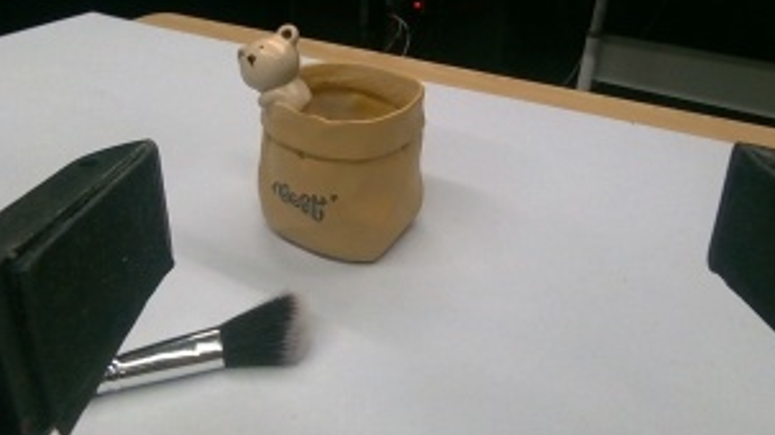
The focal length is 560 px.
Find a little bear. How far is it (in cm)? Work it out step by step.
Position in the image: (274, 62)
Opposite edges: (266, 36), (279, 101)
Size in the image = sqrt((279 - 266)**2 + (101 - 36)**2) = 66 px
Real size ~ 2.9 cm
Distance = focal length * real size / size in the image = 560 * 2.9 / 66 = 24.6 cm
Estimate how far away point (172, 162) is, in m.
0.355
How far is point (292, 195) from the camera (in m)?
0.260
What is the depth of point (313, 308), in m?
0.244
